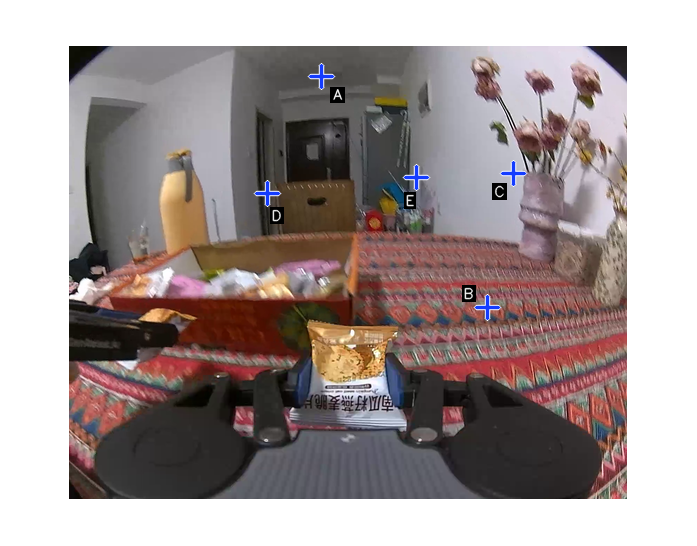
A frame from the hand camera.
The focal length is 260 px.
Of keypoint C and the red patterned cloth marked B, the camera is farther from keypoint C.
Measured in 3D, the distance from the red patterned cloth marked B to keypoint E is 2.5 m.
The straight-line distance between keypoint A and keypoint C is 3.8 m.
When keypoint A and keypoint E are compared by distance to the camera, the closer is keypoint E.
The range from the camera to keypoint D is 3.6 m.
